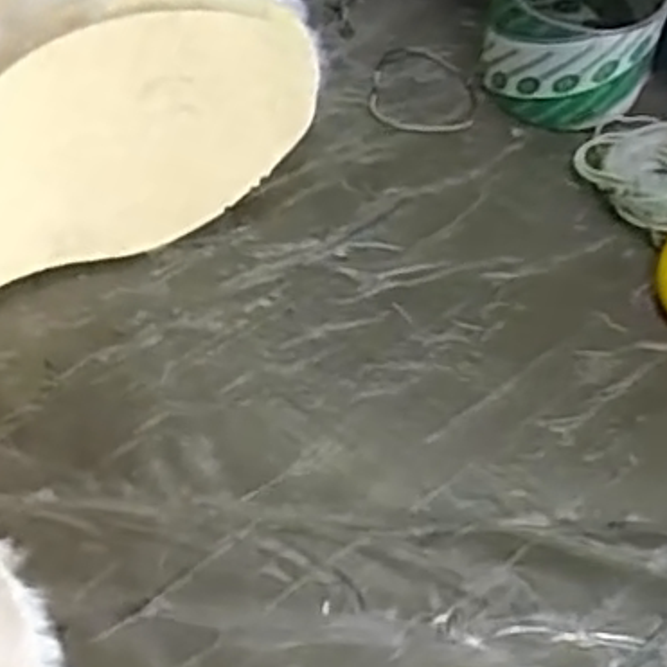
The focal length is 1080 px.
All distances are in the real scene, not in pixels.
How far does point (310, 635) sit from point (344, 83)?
27.9 centimetres

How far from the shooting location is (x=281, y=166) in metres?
0.493

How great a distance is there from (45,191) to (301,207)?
11.5cm

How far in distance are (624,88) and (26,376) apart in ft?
1.003

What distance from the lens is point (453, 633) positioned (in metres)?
0.378

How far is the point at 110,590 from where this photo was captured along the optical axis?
0.379m

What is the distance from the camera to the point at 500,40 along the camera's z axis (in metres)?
0.516

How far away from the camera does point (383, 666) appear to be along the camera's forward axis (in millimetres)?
371

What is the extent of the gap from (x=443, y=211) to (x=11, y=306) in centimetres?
19.6

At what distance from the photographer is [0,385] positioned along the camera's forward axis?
42.6 centimetres

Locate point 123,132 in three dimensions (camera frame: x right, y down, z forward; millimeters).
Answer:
(-88, -84, 446)

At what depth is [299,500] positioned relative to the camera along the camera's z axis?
40.6cm

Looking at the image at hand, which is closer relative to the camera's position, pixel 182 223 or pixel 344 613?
pixel 344 613

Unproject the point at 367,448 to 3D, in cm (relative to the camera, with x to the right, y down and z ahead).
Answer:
(1.3, 4.5, 42.1)

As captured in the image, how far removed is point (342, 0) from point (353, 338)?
0.218 metres

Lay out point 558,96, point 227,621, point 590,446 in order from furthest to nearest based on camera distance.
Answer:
1. point 558,96
2. point 590,446
3. point 227,621

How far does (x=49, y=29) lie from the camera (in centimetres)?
43.1

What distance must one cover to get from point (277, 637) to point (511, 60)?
0.292 meters

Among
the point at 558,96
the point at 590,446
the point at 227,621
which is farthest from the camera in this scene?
the point at 558,96

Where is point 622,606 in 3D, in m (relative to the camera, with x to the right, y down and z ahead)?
(0.102, 0.096, 0.386)

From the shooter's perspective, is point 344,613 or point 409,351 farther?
point 409,351

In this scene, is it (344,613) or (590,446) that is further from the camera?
(590,446)

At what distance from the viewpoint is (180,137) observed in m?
0.456
